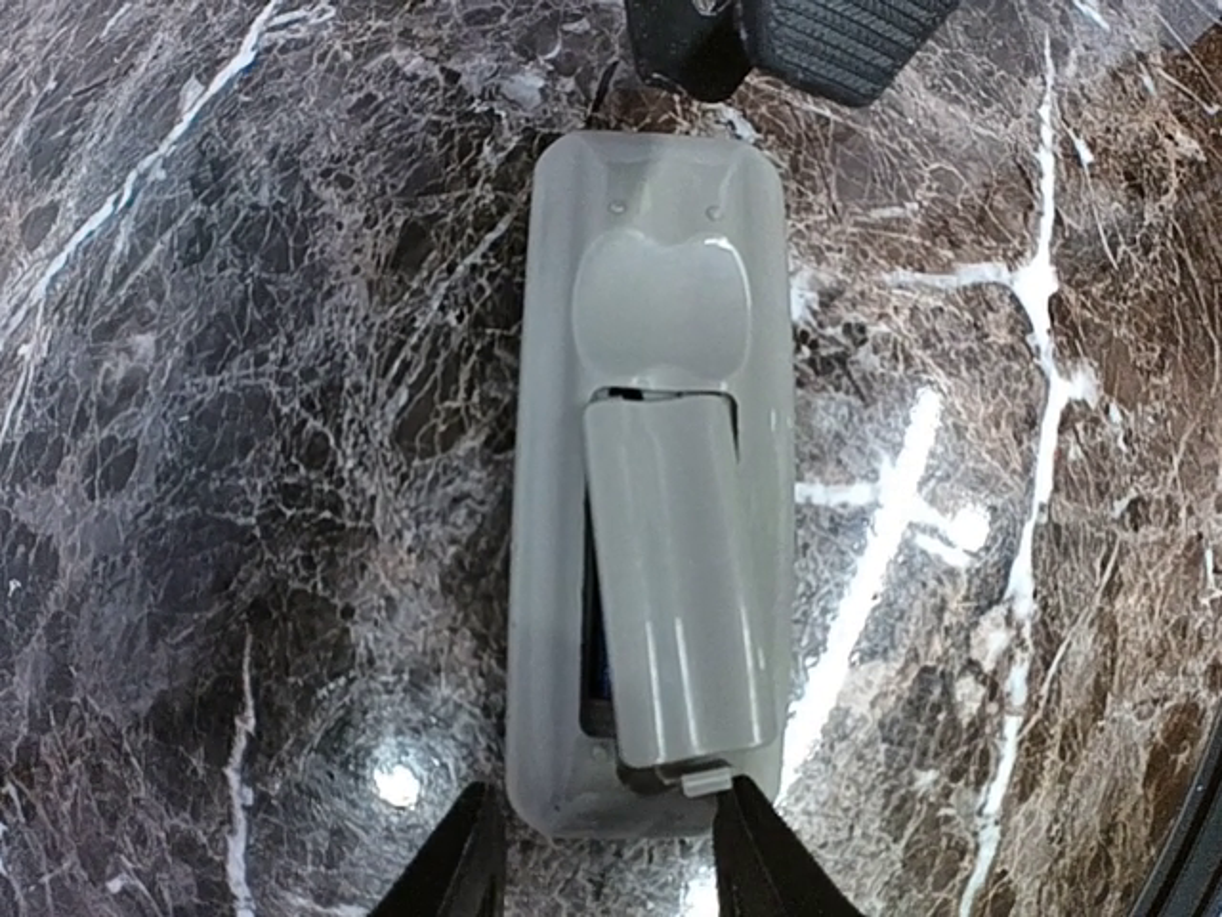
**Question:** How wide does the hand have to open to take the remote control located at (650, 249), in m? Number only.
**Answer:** 0.047

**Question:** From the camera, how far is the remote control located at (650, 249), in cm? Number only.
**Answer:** 10.7

